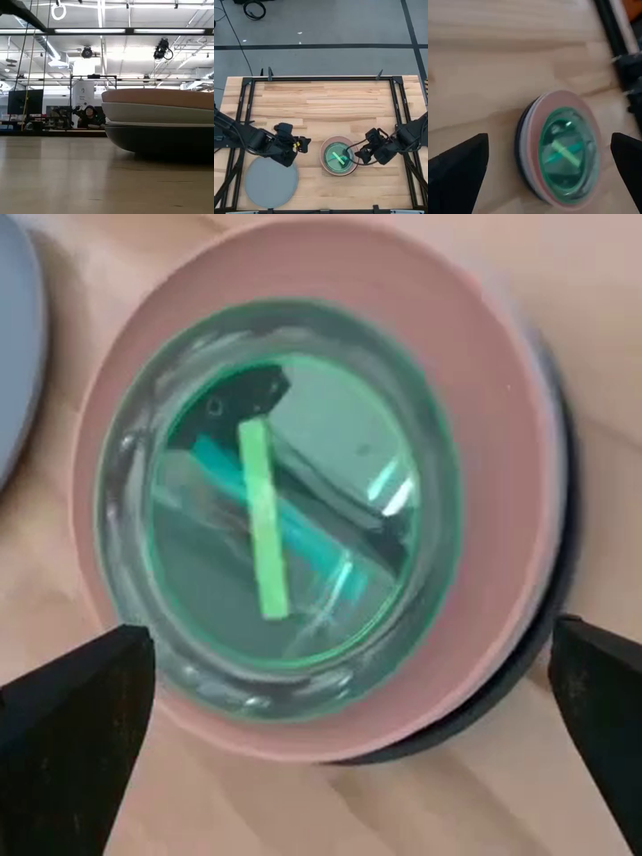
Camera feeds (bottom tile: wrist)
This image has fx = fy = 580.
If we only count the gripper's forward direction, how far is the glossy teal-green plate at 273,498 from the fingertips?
4.7 in
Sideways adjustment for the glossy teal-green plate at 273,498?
left: 0.9 in
